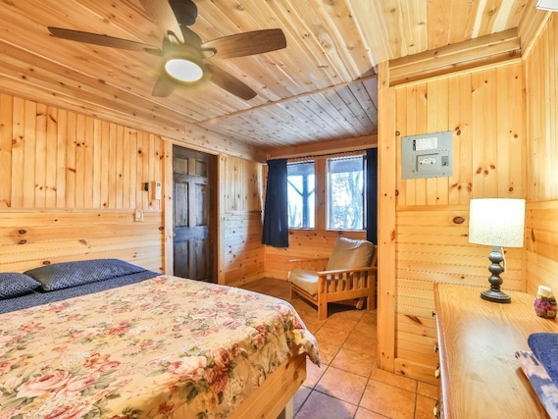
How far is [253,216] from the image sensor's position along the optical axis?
454 cm

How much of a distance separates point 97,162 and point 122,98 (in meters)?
0.67

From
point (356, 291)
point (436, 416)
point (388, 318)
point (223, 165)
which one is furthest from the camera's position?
point (223, 165)

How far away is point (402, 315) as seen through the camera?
73.1 inches

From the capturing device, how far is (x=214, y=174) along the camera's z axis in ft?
12.6

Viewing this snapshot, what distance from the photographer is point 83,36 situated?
4.28ft

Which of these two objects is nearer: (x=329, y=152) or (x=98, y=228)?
(x=98, y=228)

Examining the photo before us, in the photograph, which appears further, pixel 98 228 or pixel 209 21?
pixel 98 228

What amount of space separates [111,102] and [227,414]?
2856mm

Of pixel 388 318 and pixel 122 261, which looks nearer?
pixel 388 318

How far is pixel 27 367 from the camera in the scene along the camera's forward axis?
2.97 feet

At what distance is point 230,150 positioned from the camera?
3972 mm

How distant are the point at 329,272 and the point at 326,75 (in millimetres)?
2028

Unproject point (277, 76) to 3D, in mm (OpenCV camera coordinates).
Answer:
(-11, -1135, 2129)

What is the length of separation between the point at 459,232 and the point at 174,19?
2071 mm

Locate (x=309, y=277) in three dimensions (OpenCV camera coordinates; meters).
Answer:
(0.40, 0.87, 3.20)

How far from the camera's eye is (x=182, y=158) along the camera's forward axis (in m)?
3.44

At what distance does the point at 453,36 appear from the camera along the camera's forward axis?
5.20 ft

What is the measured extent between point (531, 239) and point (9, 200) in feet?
12.1

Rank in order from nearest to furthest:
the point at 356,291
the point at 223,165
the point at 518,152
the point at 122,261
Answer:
1. the point at 518,152
2. the point at 122,261
3. the point at 356,291
4. the point at 223,165

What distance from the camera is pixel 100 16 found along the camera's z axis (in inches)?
58.8

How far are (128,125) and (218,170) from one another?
1281 mm

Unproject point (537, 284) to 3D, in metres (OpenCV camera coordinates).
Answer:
(1.45, 0.42, 1.32)
